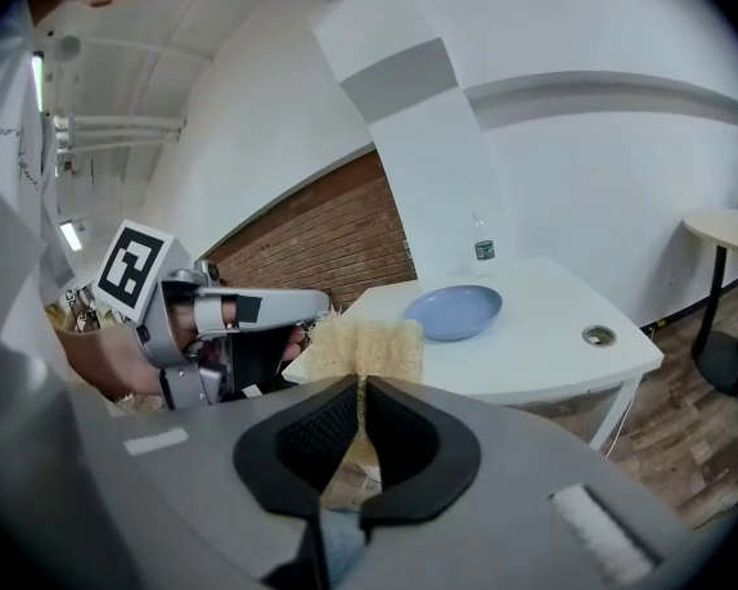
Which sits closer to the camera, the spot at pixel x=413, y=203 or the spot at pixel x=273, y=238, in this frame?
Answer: spot at pixel x=413, y=203
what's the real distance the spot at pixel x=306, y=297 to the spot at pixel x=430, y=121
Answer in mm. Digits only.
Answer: 849
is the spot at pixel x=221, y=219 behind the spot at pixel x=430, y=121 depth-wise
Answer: Yep
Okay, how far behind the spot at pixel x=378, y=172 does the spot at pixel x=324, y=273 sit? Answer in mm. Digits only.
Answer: 395
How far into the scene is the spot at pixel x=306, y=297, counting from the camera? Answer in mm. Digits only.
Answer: 149
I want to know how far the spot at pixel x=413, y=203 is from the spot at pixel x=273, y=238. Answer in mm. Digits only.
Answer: 1089
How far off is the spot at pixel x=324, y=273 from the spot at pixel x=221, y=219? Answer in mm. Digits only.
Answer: 1009
